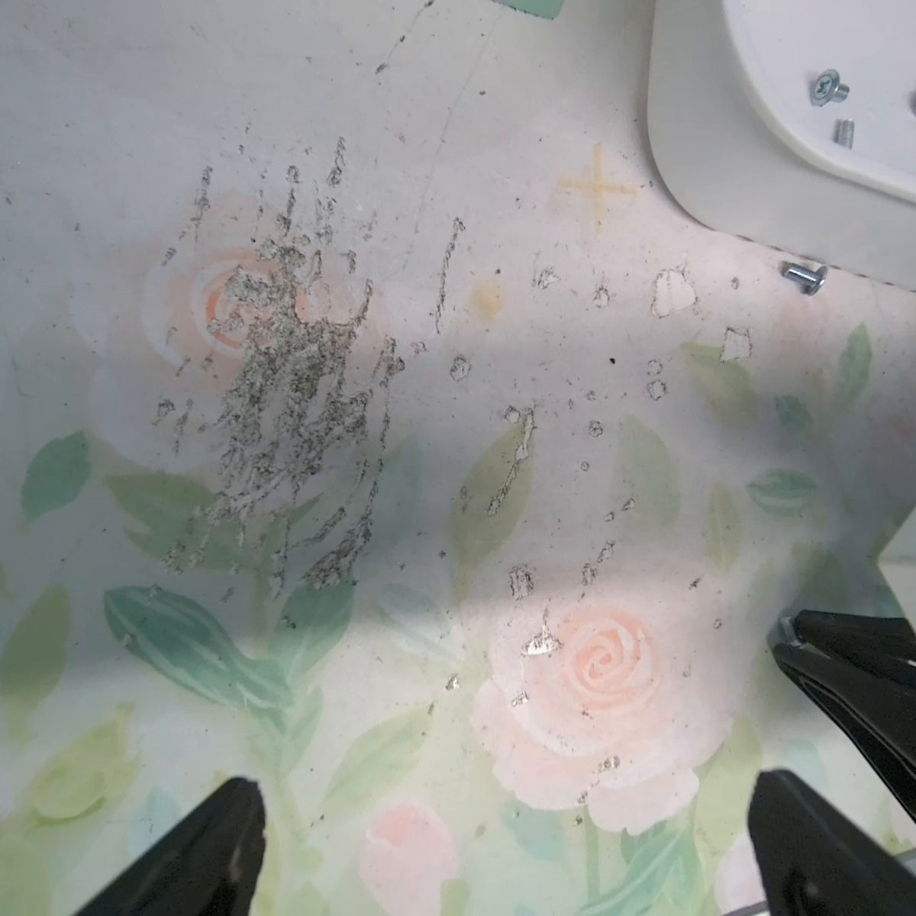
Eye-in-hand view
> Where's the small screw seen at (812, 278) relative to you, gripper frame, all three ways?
5.2in to the right, 2.4in up, 6.9in forward
